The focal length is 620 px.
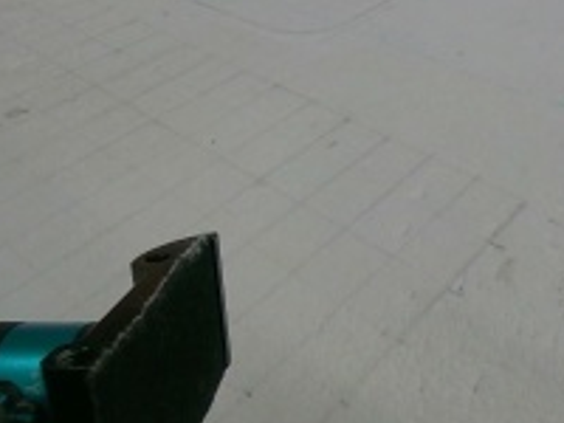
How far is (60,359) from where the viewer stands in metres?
0.068

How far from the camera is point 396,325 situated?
0.545 ft

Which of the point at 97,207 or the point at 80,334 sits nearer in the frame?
the point at 80,334

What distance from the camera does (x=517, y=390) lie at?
146 millimetres

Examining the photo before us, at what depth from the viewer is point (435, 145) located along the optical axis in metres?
0.224

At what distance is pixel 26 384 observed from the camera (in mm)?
75

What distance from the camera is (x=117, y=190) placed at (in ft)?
0.728

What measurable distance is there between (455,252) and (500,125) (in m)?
0.072

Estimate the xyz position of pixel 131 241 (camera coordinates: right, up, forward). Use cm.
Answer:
(-4.6, -1.0, 20.2)

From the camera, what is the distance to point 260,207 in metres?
0.208

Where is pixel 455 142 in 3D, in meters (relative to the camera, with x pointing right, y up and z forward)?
(0.065, 0.026, 0.224)

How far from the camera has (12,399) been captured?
2.87 inches

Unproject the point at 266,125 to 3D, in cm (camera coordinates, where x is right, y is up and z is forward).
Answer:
(-0.5, 3.3, 24.3)

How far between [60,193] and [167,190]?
0.117ft

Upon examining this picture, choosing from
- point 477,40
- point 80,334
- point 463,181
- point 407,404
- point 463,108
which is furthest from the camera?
point 477,40

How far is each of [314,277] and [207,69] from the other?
5.17 inches

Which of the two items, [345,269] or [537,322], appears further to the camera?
[345,269]

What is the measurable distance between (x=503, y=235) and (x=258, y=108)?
0.113 metres

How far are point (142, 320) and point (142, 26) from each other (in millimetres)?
261

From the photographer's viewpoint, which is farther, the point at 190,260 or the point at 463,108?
the point at 463,108

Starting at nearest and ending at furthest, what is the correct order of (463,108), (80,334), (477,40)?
(80,334), (463,108), (477,40)

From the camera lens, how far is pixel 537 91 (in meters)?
0.244

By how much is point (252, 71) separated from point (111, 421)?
22.1 cm
